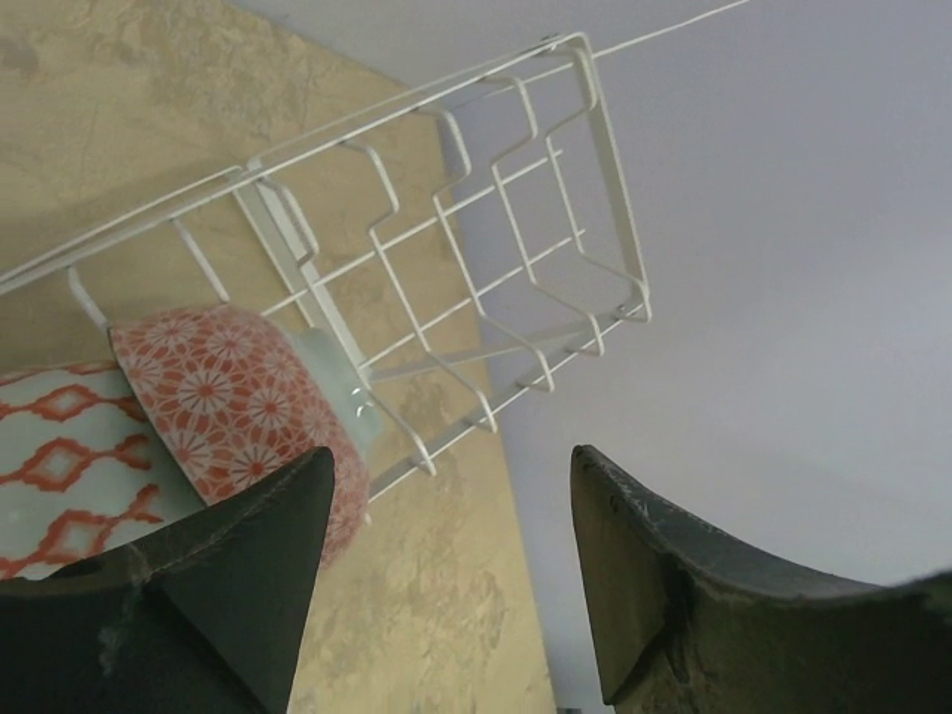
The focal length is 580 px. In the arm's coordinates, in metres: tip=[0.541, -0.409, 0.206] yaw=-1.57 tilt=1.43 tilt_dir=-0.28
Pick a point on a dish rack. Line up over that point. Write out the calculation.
Dish rack: at (256, 186)
Going straight down, the gripper lands at: (36, 514)
Error right in the image ≈ 0.053 m
Error up in the image ≈ 0.197 m
Image right, in the arm's axes = (cos(yaw), sin(yaw)) = (cos(-1.57), sin(-1.57)) = (0.001, -1.000)
Image up, in the arm's axes = (-sin(yaw), cos(yaw)) = (1.000, 0.001)
Move = error right × image right + error up × image up = 0.053 × (0.001, -1.000) + 0.197 × (1.000, 0.001) = (0.197, -0.053) m
Target = tip + move = (0.541, -0.409) + (0.197, -0.053) = (0.738, -0.462) m
Distance to move = √(0.197² + (-0.053)²) = 0.204 m
Lined up to begin with (within 0.02 m)? 0.204 ≥ 0.02, so no
